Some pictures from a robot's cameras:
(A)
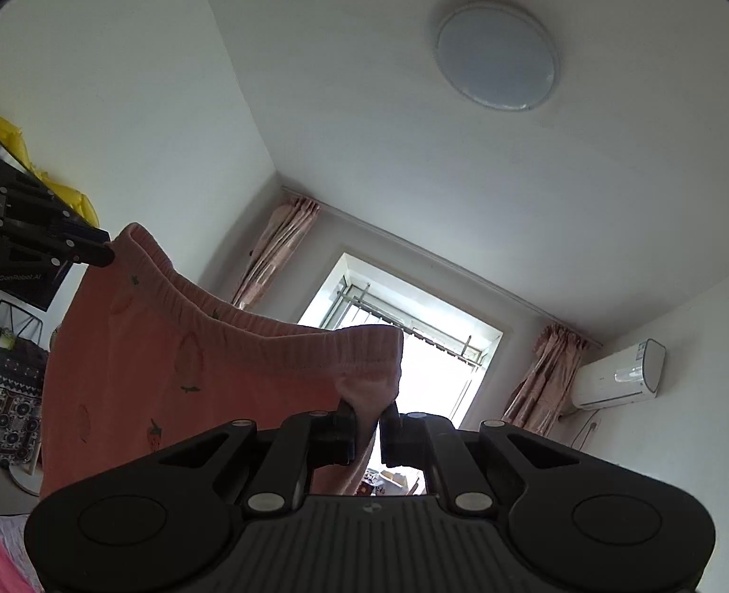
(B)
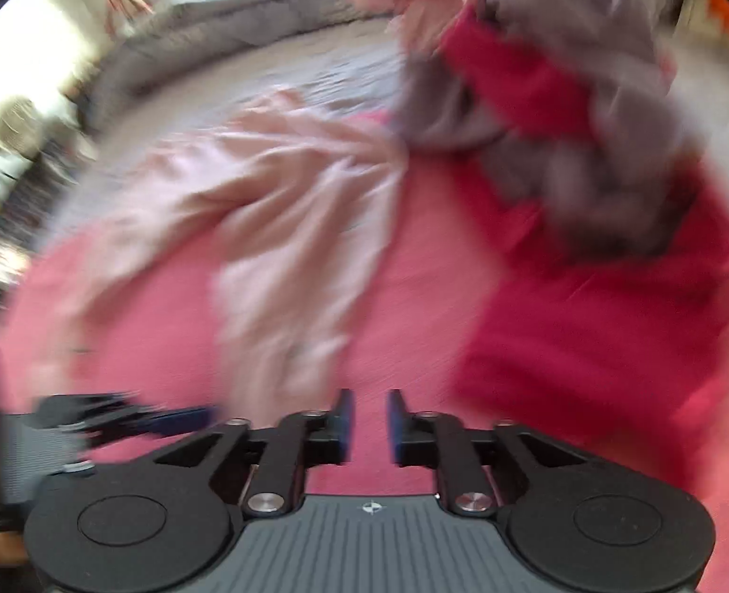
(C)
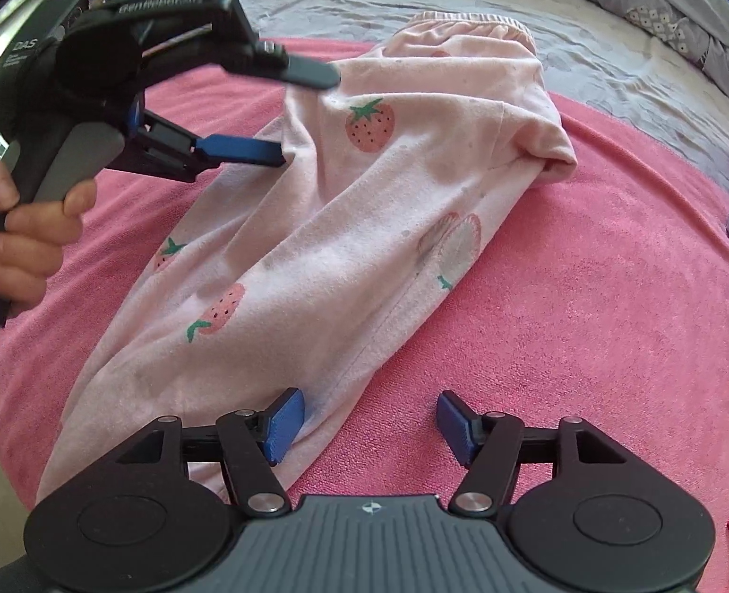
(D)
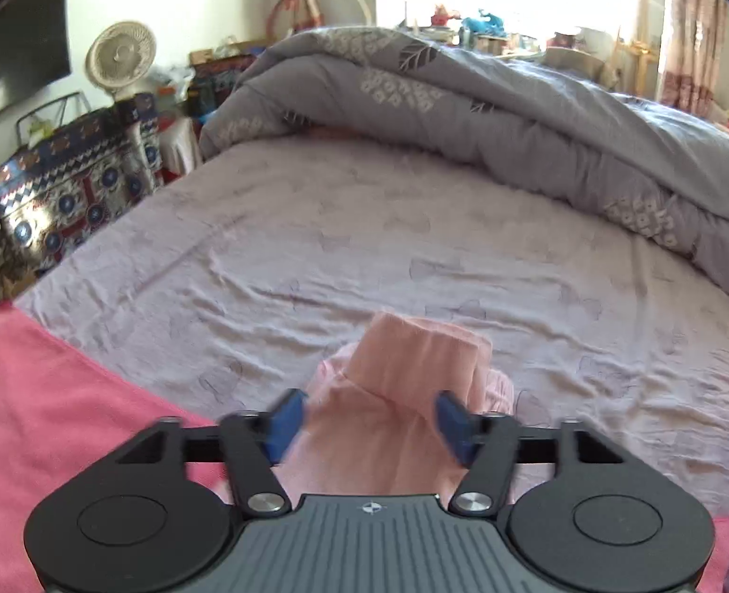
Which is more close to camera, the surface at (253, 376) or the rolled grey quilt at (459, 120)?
surface at (253, 376)
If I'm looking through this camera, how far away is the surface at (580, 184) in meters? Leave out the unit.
0.44
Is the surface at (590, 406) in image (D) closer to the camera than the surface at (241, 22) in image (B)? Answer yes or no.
yes
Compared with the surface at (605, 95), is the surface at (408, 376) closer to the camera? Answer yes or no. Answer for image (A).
no
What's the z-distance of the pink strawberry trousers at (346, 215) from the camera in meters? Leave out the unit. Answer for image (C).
0.15
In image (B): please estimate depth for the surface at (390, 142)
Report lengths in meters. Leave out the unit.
0.30
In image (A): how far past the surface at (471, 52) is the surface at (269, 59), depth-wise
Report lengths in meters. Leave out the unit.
0.60
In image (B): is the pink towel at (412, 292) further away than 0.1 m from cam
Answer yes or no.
yes
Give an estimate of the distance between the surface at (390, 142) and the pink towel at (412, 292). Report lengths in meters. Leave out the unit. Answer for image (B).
0.15
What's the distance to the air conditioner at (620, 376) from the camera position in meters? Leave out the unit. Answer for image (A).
1.58
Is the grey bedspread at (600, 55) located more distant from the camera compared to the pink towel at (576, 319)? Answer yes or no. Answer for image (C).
yes
